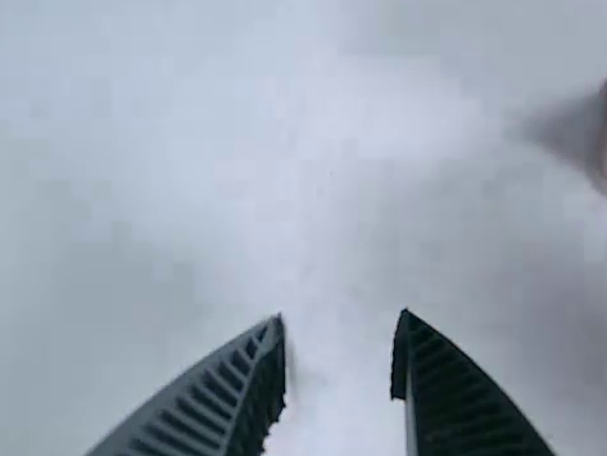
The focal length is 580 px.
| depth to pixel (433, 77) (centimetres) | 26.1 |
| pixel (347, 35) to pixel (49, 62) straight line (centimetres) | 15.3 |
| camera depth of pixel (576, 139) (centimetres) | 24.2 |
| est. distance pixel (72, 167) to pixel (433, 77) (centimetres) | 17.2 |
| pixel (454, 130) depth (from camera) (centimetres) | 25.2 |
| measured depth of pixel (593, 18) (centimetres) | 25.8 |
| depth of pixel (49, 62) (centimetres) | 29.9 |
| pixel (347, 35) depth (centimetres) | 27.6 |
